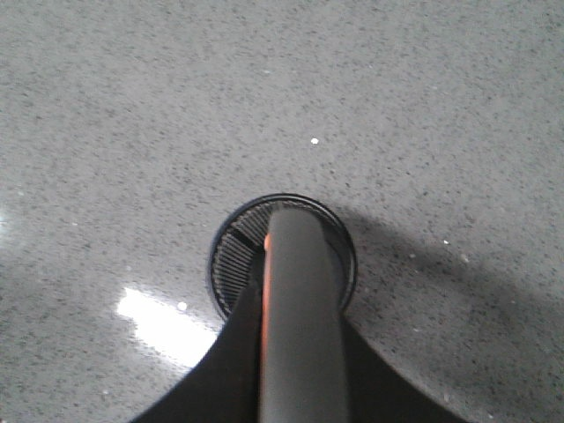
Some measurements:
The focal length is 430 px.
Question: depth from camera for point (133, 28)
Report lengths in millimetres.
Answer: 439 millimetres

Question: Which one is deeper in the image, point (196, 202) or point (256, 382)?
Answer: point (196, 202)

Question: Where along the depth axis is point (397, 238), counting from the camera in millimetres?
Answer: 346 millimetres

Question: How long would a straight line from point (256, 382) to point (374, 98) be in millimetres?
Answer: 345 millimetres

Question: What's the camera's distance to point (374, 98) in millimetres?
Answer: 384 millimetres

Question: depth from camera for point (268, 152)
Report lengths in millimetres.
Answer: 381 millimetres

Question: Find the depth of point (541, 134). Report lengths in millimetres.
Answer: 354 millimetres

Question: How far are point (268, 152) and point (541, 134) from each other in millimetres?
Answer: 226 millimetres

